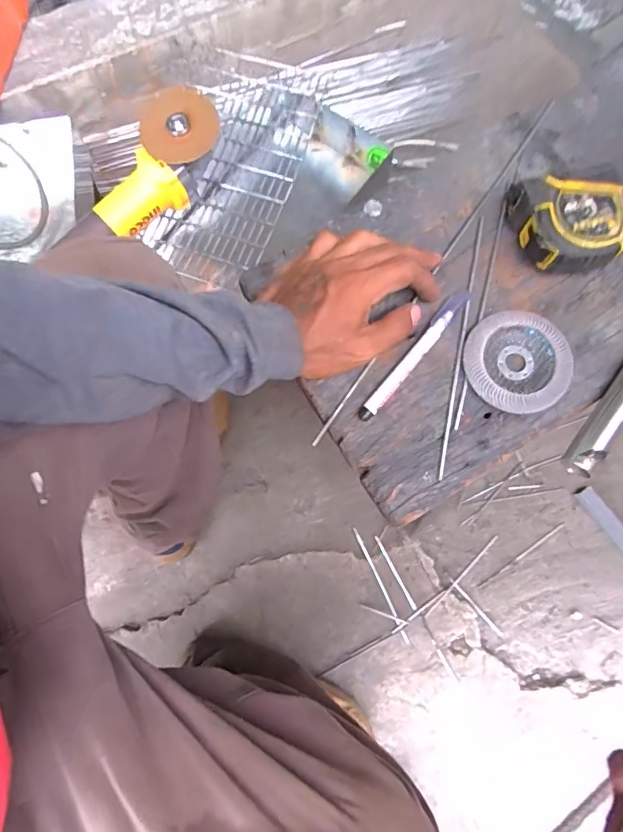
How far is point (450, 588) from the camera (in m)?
0.723
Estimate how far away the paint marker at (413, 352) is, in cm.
38.6
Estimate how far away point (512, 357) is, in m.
0.377
